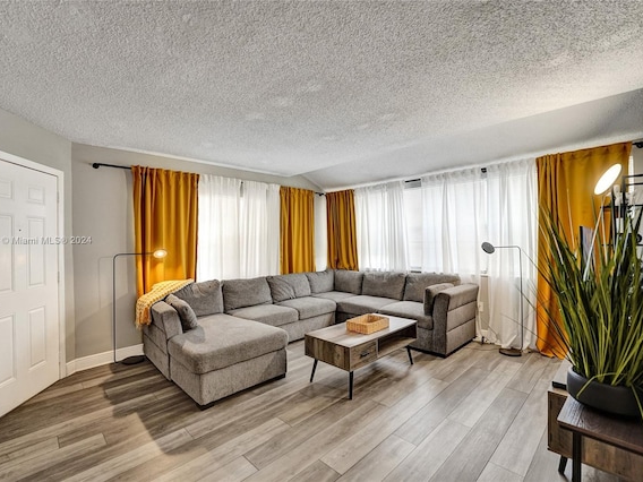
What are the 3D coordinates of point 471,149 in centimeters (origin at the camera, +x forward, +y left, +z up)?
(396, -182, 111)

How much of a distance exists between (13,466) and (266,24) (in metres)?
2.92

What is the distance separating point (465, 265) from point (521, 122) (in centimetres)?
184

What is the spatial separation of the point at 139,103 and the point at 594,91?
345cm

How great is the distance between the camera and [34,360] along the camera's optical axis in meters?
2.71

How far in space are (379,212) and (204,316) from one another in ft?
10.3

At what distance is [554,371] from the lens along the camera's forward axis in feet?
10.6

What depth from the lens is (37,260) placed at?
9.09 feet

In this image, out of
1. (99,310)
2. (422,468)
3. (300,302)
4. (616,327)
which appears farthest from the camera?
(300,302)

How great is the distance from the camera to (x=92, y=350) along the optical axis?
334 cm

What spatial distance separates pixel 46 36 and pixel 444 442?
329cm

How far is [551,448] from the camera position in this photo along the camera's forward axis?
180 cm

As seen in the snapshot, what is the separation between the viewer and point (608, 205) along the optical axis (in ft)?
10.0

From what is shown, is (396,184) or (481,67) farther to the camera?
(396,184)

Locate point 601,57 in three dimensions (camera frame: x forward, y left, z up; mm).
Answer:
(1999, -1688, 1112)

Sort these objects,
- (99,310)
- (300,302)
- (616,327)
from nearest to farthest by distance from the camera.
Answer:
(616,327) < (99,310) < (300,302)

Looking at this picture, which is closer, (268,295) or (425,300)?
(425,300)

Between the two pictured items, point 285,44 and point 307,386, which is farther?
point 307,386

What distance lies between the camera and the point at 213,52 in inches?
70.9

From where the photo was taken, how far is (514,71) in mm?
2153

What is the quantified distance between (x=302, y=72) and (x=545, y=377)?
3.43m

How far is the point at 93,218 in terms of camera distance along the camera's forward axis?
3370mm

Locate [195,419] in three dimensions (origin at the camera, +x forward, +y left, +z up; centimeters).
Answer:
(237, 95, -134)
